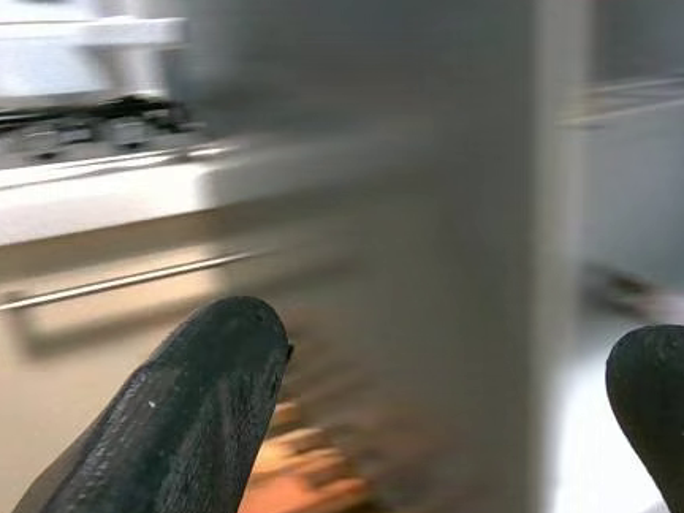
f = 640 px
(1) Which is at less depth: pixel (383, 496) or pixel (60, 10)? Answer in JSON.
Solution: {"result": "pixel (383, 496)"}
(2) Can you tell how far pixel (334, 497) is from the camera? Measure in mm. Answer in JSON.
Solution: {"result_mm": 417}
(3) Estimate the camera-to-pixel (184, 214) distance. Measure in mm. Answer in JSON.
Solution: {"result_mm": 630}
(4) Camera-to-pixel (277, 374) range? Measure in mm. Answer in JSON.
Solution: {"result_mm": 102}
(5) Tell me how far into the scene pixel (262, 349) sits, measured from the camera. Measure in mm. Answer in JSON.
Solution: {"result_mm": 93}
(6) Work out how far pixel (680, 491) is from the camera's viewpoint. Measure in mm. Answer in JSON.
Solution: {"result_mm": 80}
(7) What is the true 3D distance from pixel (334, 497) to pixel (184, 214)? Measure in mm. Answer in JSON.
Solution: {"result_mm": 327}
